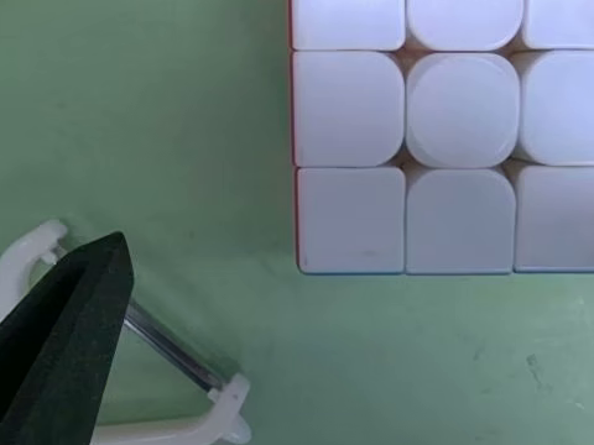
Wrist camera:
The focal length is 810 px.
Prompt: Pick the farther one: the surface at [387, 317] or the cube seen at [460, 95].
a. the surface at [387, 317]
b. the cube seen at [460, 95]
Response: a

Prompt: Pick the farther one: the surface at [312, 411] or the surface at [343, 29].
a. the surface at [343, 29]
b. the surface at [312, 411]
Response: b

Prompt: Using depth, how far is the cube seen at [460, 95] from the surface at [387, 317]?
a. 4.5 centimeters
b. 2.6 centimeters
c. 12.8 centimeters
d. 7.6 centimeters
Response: d

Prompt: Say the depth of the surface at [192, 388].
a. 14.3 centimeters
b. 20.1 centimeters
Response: b

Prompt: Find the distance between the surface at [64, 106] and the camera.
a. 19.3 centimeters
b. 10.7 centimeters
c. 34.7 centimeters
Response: a

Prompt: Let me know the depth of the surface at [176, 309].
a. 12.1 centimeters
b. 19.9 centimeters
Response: b

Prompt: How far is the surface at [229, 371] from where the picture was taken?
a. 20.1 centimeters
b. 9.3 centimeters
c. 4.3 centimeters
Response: a

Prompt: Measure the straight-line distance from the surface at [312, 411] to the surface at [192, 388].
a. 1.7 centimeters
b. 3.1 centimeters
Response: b

